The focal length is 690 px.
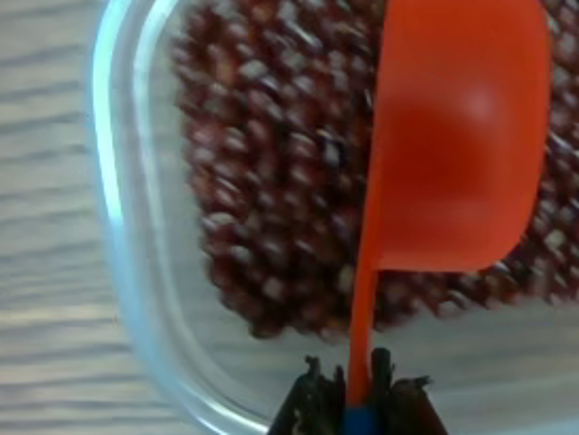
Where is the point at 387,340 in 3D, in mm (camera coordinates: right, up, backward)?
(31, -38, -213)

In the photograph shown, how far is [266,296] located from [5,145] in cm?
8.8

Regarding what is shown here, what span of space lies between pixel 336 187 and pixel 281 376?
7.2 cm

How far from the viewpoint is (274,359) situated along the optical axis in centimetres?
21.6

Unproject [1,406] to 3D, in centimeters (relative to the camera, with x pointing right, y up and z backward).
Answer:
(-8.4, -5.5, -22.1)

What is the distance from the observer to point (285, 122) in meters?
0.170

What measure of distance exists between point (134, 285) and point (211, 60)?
0.249 feet

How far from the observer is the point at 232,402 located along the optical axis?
0.219m

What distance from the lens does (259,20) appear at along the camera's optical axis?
0.548ft

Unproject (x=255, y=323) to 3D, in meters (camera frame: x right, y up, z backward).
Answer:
(-0.008, -0.027, -0.185)

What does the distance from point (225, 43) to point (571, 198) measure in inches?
3.83

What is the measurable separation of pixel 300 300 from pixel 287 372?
44 mm

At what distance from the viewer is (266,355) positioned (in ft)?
0.706

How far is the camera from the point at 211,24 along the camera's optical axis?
0.563ft

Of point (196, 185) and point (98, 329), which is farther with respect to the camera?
point (98, 329)

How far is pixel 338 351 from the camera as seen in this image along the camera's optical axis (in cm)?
21.2

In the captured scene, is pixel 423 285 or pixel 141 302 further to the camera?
pixel 141 302

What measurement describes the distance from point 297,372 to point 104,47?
111 millimetres

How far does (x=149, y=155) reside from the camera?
20.4 centimetres

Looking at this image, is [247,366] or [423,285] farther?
[247,366]

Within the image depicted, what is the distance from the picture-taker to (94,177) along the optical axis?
20.6cm
